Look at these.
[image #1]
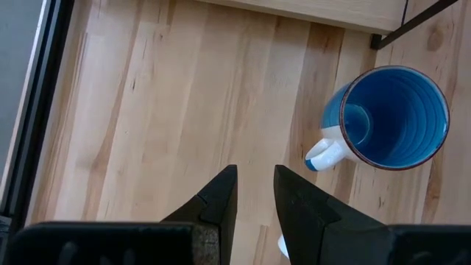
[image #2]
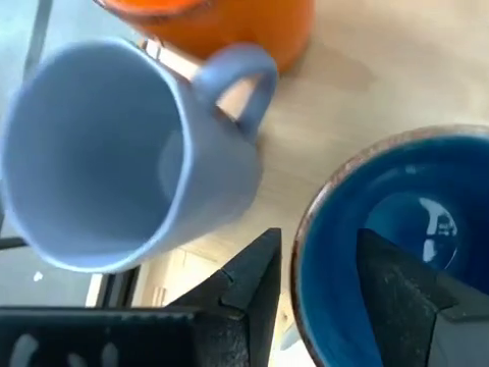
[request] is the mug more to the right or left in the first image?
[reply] right
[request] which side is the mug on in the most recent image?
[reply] left
